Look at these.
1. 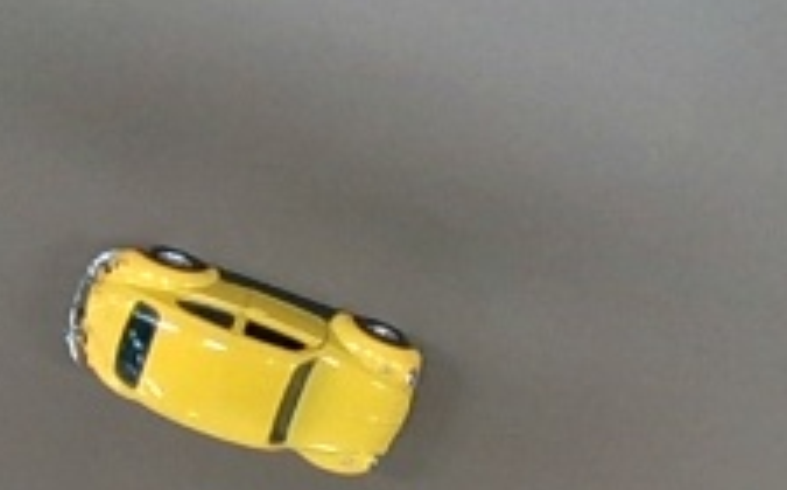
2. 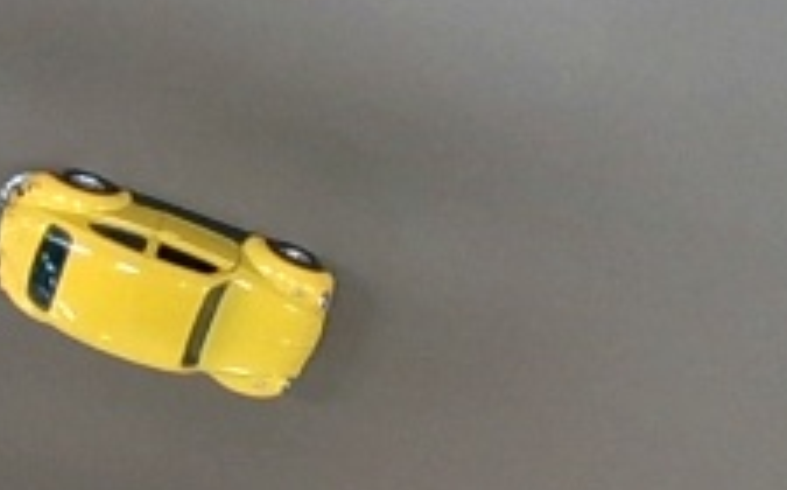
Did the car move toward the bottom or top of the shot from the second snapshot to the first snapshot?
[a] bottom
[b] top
[a] bottom
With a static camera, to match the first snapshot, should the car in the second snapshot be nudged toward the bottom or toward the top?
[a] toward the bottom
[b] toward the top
[a] toward the bottom
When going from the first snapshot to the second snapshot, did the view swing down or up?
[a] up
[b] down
[b] down
